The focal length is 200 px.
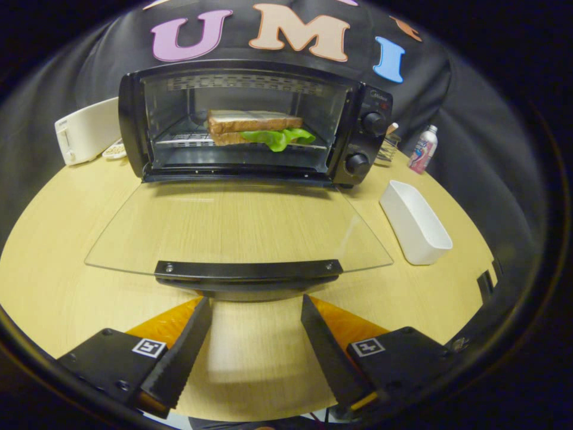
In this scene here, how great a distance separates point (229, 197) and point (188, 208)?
0.054 m

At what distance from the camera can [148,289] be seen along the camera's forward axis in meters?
0.134

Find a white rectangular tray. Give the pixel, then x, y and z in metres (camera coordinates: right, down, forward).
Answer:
[415,221], at (0.167, 0.008, 0.212)

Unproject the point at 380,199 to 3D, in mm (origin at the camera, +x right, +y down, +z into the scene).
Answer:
(159, -31, 302)

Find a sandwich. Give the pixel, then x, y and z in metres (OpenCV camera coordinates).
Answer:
(257, 128), at (-0.031, -0.118, 0.210)

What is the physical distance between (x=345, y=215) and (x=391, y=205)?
81 millimetres

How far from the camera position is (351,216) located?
265 mm

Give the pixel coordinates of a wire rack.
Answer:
[388, 150]

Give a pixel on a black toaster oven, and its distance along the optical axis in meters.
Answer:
(359, 134), 0.225 meters

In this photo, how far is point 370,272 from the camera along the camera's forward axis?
20.3cm

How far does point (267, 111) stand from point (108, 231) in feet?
0.931

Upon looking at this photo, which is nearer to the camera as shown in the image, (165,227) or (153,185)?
(165,227)

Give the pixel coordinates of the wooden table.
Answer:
(54,263)

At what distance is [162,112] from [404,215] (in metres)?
0.379

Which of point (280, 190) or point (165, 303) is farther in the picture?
point (280, 190)

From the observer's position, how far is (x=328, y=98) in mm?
234

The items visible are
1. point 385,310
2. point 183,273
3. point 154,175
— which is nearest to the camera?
point 183,273

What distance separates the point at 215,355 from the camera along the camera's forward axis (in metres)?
0.107

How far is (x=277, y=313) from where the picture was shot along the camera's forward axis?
149 mm

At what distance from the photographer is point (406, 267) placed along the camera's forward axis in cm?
21.9

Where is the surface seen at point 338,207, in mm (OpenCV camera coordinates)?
(74, -12, 272)

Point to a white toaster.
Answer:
[84,132]

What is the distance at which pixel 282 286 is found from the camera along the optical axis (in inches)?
5.28
